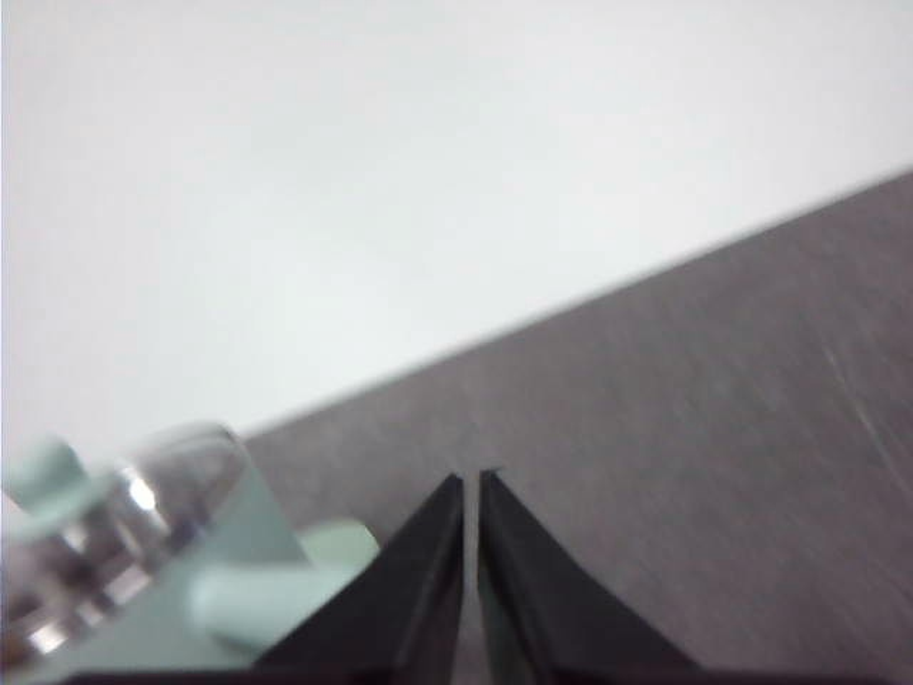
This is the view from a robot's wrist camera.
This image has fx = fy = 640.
Question: Left of the end effector or right of it, where's the steamer handle at <264, 600>?
Answer: left

Question: Along the gripper's own up/down axis, how far is the steamer handle at <264, 600> from the gripper's pointing line in centimeters?
Answer: down: 10.6

Question: How far forward of the tool tip is the steamer handle at <264, 600>, along the tool axis in centimeters? Leave out the unit.
Answer: 8.6

